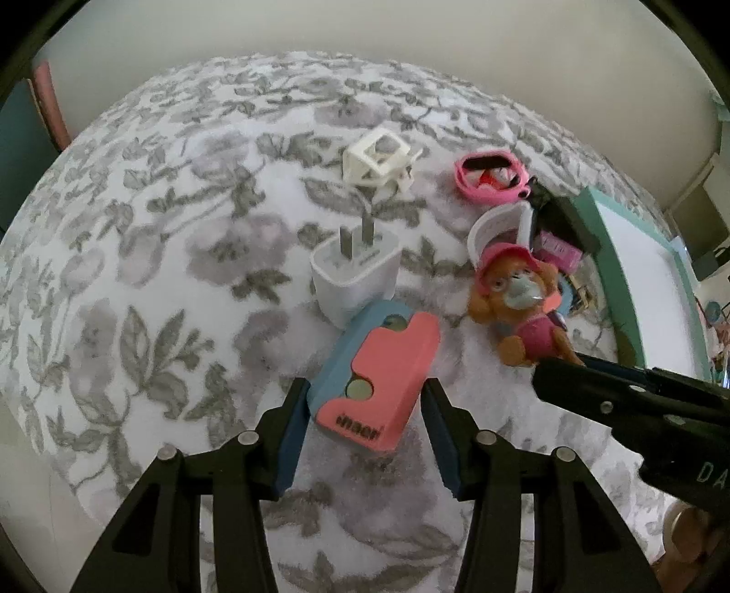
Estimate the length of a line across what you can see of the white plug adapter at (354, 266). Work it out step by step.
Real size ≈ 3.5 cm
Opposite edges: (334, 235), (375, 299)
Size in pixels = √((375 - 334)² + (299 - 235)²) = 76 px
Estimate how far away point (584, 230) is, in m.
0.166
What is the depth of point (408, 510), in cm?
11.7
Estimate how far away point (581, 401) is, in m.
0.080
